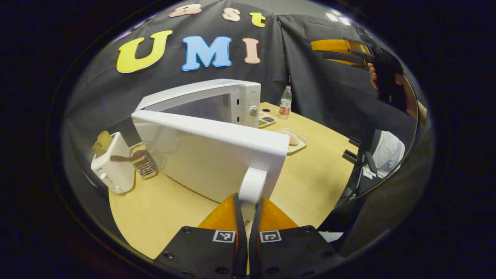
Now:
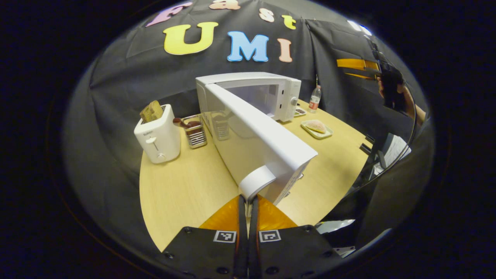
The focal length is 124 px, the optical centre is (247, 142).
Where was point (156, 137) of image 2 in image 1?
[106, 172]
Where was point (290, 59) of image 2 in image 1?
[258, 60]
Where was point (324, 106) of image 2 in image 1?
[299, 109]
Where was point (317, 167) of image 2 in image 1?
[285, 195]
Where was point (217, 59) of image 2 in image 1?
[171, 70]
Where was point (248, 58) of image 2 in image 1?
[206, 64]
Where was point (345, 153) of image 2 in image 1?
[326, 166]
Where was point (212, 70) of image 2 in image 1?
[165, 85]
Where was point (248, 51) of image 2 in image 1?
[207, 56]
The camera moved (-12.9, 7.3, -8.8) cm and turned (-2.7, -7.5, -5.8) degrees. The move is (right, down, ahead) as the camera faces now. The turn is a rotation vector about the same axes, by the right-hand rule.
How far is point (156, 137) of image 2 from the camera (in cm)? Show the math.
Same point in image 1: (106, 172)
Lens distortion: too large to triangulate
Depth by eye ≈ 32.1 cm
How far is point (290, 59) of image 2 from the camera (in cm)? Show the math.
Same point in image 1: (258, 60)
Lens distortion: too large to triangulate
Depth by eye ≈ 86.3 cm
